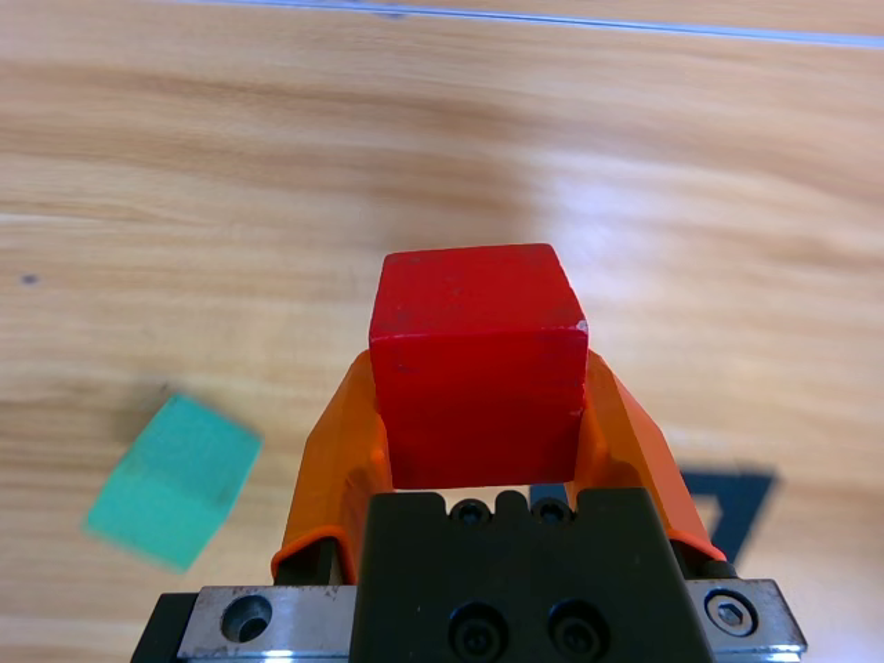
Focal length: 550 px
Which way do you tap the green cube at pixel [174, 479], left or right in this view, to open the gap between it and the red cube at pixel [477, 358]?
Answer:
left
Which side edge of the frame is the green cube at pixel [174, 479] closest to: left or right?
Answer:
left
